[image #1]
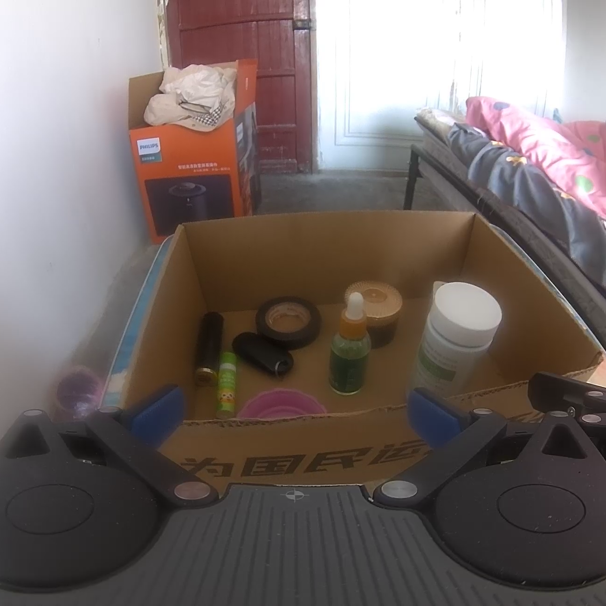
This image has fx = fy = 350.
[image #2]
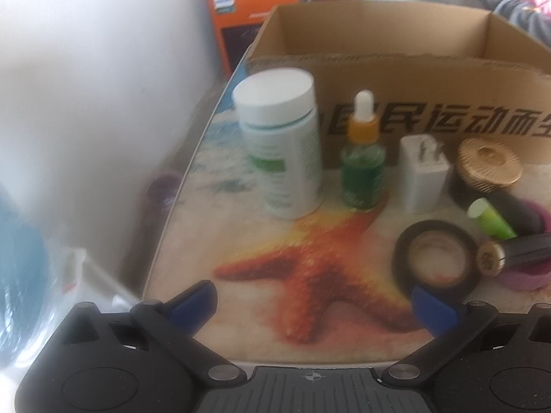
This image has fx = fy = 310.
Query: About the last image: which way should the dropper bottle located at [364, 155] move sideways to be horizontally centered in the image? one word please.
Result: left
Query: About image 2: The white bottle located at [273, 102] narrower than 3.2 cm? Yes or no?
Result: no
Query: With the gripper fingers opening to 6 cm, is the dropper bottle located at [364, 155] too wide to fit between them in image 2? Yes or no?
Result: no
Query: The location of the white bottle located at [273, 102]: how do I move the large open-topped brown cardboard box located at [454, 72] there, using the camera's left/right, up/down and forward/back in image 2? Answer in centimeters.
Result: 12.4 cm left, 4.0 cm down, 2.7 cm back
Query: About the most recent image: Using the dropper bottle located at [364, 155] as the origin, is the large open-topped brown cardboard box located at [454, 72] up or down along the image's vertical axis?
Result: up
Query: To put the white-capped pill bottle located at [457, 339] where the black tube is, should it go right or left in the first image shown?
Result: left
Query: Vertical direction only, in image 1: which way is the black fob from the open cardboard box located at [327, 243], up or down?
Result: down
